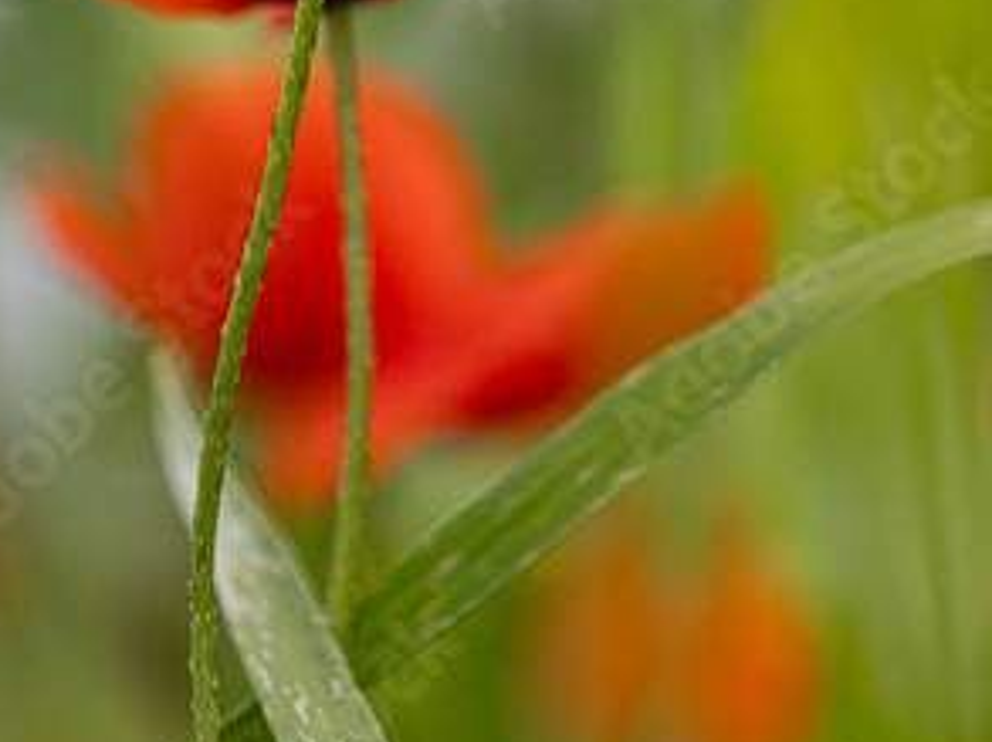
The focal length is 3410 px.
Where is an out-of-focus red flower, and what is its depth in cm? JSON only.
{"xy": [424, 269], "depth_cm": 42.3}
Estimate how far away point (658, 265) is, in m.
0.363
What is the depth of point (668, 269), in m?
0.363
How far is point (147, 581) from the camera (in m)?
0.485
